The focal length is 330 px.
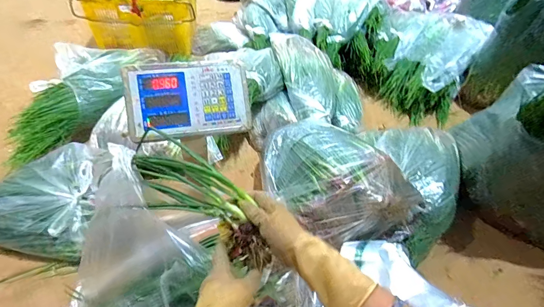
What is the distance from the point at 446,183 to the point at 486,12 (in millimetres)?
1304

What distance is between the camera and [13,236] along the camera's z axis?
0.858m

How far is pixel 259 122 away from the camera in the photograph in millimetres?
1230

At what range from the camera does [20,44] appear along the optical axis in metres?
1.566

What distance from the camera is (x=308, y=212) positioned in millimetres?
804

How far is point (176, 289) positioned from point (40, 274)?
626 mm

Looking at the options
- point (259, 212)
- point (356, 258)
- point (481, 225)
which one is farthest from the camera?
point (481, 225)

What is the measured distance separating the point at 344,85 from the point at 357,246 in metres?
0.787

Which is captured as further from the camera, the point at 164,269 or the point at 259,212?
the point at 164,269

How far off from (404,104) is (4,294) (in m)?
1.520

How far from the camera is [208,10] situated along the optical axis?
2.137m

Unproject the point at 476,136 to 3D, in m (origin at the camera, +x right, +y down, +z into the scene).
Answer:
(0.613, -0.052, 0.983)

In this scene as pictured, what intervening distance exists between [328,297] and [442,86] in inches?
50.49

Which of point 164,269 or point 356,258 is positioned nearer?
point 164,269

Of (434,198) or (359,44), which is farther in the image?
(359,44)

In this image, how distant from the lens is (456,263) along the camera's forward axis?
0.985 metres

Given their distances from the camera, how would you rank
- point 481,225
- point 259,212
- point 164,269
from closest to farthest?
point 259,212, point 164,269, point 481,225

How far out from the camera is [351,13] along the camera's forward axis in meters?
1.521

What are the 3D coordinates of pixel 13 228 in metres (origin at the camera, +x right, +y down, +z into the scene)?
(-0.680, 0.196, 0.863)

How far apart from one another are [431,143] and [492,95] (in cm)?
64.9

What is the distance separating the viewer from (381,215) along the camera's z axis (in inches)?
30.78

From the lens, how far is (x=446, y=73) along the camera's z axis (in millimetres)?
1439

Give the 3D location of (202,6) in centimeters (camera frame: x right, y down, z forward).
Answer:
(-46.5, -97.9, 219.1)
